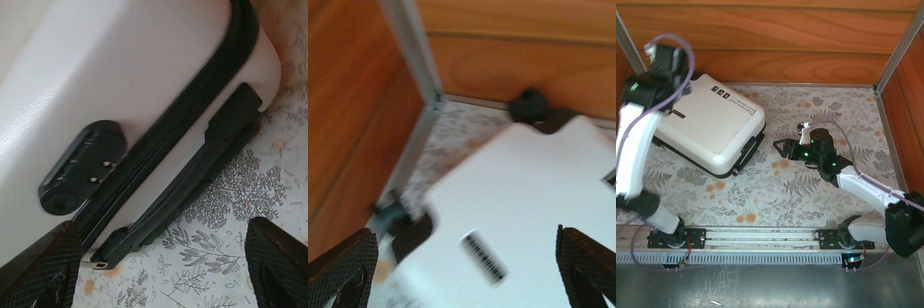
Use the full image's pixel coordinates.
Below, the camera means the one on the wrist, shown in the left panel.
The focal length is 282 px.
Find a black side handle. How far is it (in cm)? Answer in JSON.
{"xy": [192, 180], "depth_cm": 23.5}
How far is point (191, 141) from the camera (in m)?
0.23
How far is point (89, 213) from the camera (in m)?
0.22
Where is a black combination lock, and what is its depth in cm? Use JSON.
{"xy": [81, 166], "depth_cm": 18.2}
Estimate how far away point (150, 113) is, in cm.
19.2
